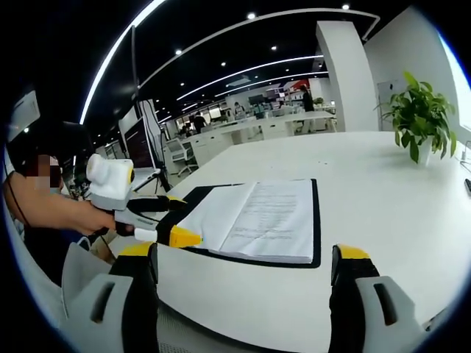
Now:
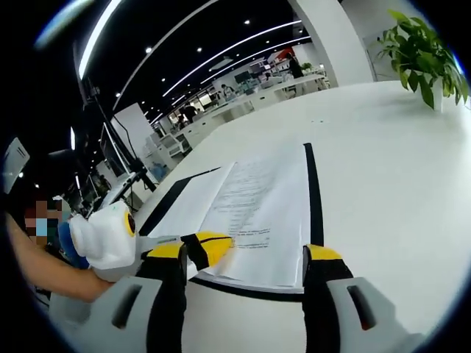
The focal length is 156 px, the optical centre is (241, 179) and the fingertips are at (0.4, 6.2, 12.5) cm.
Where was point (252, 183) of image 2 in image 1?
[274, 199]
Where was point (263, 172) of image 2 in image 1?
[282, 193]
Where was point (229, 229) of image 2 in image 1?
[258, 226]
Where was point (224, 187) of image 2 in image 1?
[251, 198]
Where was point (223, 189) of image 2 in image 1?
[250, 200]
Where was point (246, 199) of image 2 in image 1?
[270, 208]
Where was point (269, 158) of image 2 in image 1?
[285, 185]
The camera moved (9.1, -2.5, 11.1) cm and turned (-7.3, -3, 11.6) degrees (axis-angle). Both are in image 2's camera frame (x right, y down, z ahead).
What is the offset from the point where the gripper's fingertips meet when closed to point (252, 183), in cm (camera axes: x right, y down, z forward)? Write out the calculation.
Match in image 1: (274, 199)
Lens distortion: small
Corrected for the turn = (274, 199) rotated by (7.3, 3, -11.6) degrees = (284, 171)
Shift in x = 284 − 252 = 32 px
Pixels from centre = 284 − 241 = 43 px
Depth = (focal length × move right − pixels from centre × move ahead) / shift = (156 × 9.1 − 43 × 11.1) / 32 = (1419.6 − 477.3) / 32 = 942.3 / 32 = 29.4 cm
Right of the camera = (x − centre x) × depth / focal length = (252 − 241) × 29.4 / 156 = 2.1 cm
Down from the camera = (y − centre y) × depth / focal length = (183 − 179) × 29.4 / 156 = 0.8 cm
From the fingertips = (right, down, depth) − fingertips = (2.1, 0.8, 29.4) − (0.4, 6.2, 12.5) = (1.7, -5.4, 16.9) cm
Between the fingers? no
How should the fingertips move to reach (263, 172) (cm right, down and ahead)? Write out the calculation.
Match in image 1: (282, 193)
Lens distortion: small
Corrected for the turn = (282, 193) rotated by (7.3, 3, -11.6) degrees = (291, 164)
Shift in x = 291 − 263 = 28 px
Pixels from centre = 291 − 241 = 50 px
Depth = (focal length × move right − pixels from centre × move ahead) / shift = (156 × 9.1 − 50 × 11.1) / 28 = (1419.6 − 555) / 28 = 864.6 / 28 = 30.9 cm
Right of the camera = (x − centre x) × depth / focal length = (263 − 241) × 30.9 / 156 = 4.4 cm
Down from the camera = (y − centre y) × depth / focal length = (172 − 179) × 30.9 / 156 = -1.4 cm
From the fingertips = (right, down, depth) − fingertips = (4.4, -1.4, 30.9) − (0.4, 6.2, 12.5) = (4.0, -7.6, 18.4) cm
Between the fingers? no
